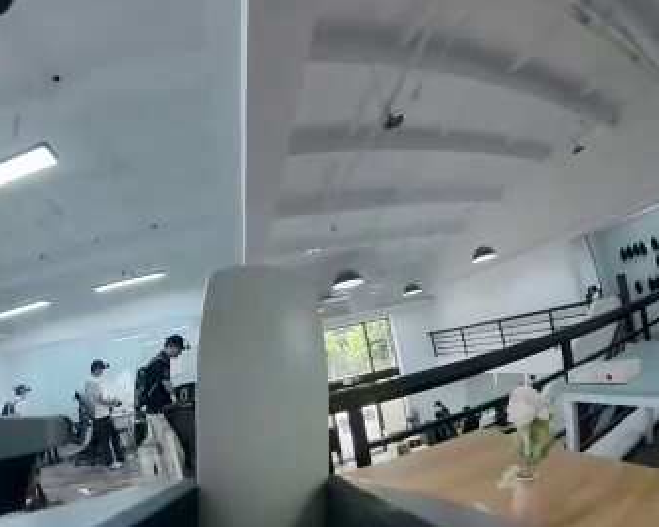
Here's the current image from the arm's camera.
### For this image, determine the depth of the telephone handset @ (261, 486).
Roughly 7.5 centimeters

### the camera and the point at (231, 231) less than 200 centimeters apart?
Nope

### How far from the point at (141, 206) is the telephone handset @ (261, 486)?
Roughly 443.2 centimeters

